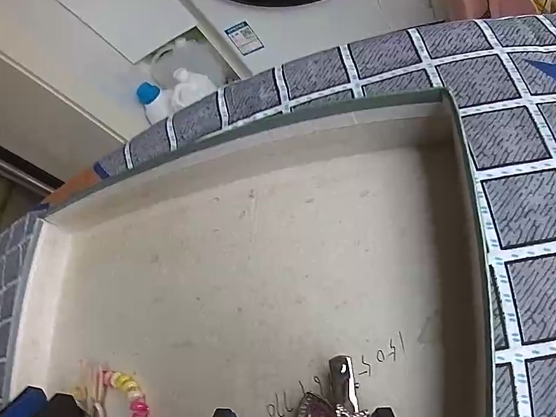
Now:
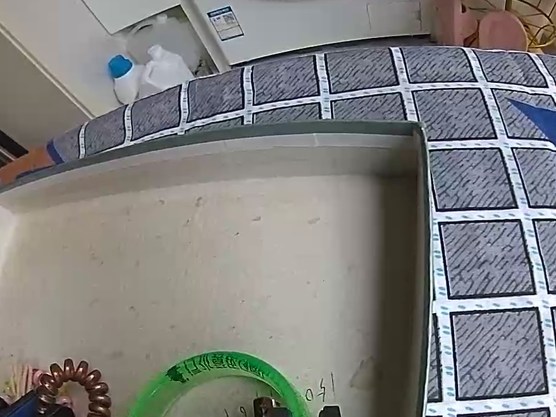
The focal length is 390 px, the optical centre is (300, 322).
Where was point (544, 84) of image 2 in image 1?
[555, 41]
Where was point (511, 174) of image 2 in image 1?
[540, 128]
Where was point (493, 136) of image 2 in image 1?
[517, 95]
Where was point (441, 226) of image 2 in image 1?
[484, 184]
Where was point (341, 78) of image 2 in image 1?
[368, 64]
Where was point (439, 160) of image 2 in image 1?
[471, 124]
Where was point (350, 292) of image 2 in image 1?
[408, 254]
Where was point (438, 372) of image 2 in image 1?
[501, 320]
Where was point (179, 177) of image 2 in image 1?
[229, 173]
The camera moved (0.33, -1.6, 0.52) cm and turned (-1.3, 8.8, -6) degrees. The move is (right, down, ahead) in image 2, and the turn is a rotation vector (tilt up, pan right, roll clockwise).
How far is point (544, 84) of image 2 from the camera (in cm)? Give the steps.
In image 1: (555, 41)
Lens distortion: too large to triangulate
Depth ≈ 15.3 cm
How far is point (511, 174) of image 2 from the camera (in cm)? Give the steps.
In image 1: (540, 128)
Lens distortion: too large to triangulate
Depth ≈ 14.9 cm
